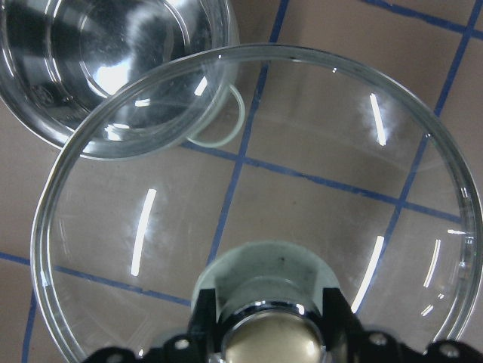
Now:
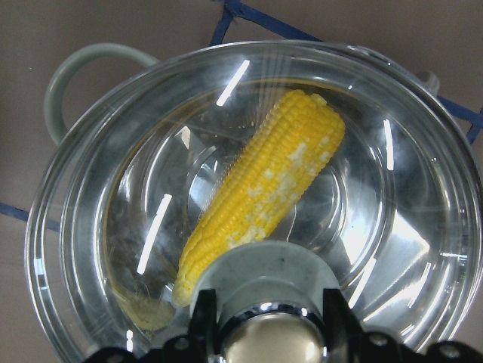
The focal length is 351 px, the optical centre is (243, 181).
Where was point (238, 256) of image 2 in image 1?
moved
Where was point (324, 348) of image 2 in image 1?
moved
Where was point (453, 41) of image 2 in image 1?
out of view
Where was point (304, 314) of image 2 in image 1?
moved
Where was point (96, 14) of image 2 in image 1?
out of view
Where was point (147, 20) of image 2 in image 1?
out of view
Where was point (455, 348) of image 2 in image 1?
on the gripper
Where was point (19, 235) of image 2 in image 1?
out of view
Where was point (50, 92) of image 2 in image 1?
out of view
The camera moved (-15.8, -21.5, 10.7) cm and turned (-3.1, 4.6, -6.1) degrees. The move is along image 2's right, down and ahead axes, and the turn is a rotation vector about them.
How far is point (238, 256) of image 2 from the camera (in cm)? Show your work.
Same point in image 1: it moved, so can't triangulate
Estimated depth ≈ 15.2 cm
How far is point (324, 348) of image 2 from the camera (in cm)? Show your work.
Same point in image 1: it moved, so can't triangulate
Estimated depth ≈ 13.0 cm
